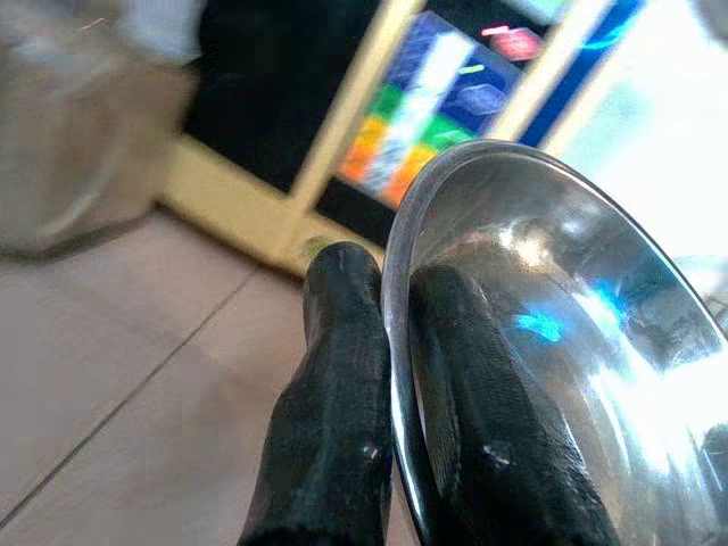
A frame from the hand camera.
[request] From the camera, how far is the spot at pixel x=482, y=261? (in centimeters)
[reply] Approximately 16.4 centimeters
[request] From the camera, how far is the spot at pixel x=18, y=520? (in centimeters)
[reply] Approximately 14.2 centimeters
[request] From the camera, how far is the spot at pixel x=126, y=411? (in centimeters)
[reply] Approximately 18.6 centimeters
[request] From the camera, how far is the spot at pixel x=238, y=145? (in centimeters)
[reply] Approximately 28.3 centimeters
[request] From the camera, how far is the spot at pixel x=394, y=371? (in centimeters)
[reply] Approximately 7.1 centimeters
